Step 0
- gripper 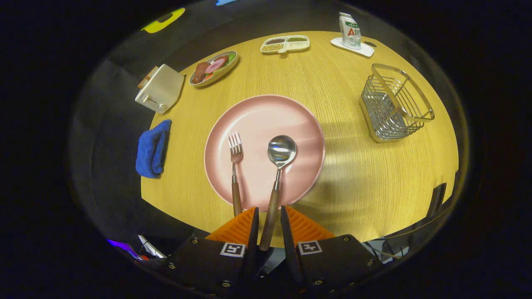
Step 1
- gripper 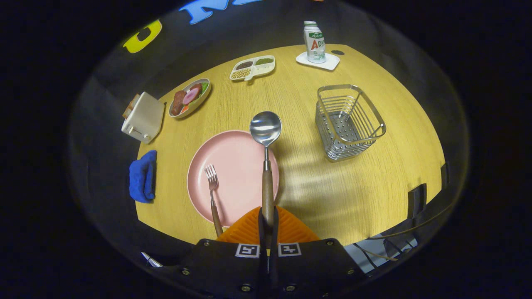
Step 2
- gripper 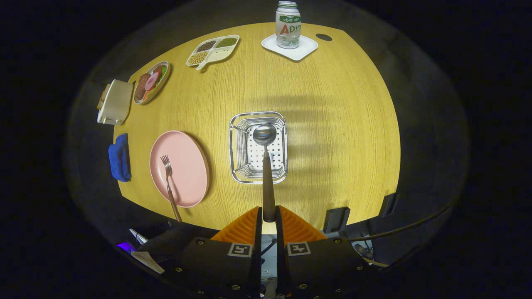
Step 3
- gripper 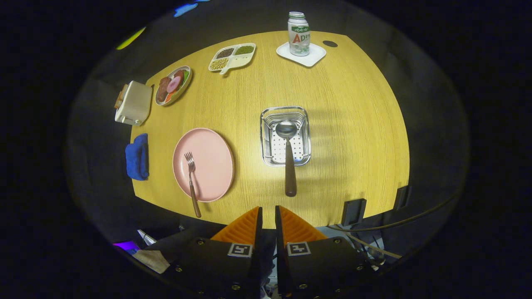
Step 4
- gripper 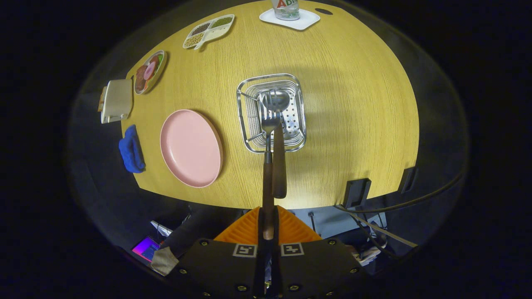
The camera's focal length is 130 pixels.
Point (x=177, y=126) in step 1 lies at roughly 36.8 centimeters from the camera.
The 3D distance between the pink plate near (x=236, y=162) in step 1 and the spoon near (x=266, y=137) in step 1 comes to 11.6 centimeters.
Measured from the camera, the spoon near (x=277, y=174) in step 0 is 19.5 centimeters away.
